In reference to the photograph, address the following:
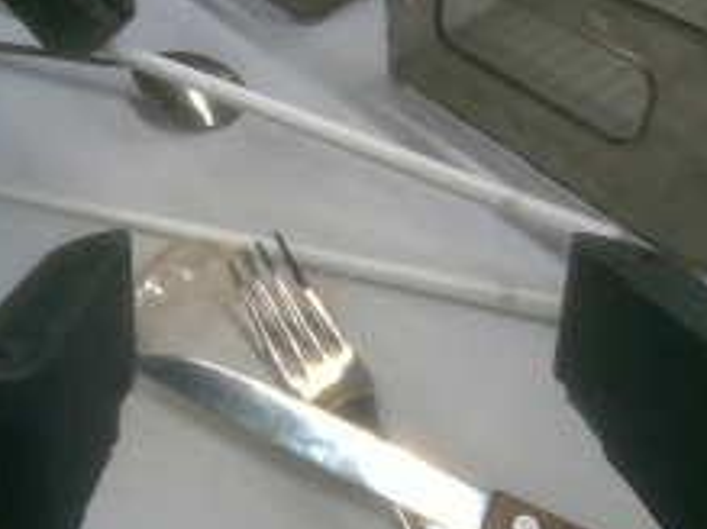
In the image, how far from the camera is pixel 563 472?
0.189m

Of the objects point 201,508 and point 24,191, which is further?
point 24,191

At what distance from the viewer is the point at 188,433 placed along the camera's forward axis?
0.647ft

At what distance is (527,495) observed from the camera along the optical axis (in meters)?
0.185

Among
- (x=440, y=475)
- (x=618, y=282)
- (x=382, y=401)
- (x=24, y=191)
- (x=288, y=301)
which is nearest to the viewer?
(x=618, y=282)

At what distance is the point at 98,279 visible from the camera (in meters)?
0.080

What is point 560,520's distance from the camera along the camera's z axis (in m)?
0.169

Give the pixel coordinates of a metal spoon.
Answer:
(185, 98)

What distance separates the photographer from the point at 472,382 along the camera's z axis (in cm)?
20.5

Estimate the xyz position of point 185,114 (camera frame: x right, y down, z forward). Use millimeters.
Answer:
(-70, -62, 283)

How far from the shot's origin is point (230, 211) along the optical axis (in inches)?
9.91

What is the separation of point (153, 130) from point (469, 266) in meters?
0.142

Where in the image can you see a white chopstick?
(359, 140)

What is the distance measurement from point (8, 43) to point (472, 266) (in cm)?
25.0

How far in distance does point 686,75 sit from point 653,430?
130 millimetres

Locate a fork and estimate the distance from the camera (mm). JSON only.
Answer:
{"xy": [295, 311], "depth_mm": 222}

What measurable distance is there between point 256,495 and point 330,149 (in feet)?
0.442

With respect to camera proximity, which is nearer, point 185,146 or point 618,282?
point 618,282

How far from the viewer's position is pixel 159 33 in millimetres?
327

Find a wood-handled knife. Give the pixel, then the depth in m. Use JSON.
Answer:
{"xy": [327, 437], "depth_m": 0.188}

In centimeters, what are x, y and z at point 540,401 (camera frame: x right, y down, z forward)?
(5.1, 3.7, 20.1)
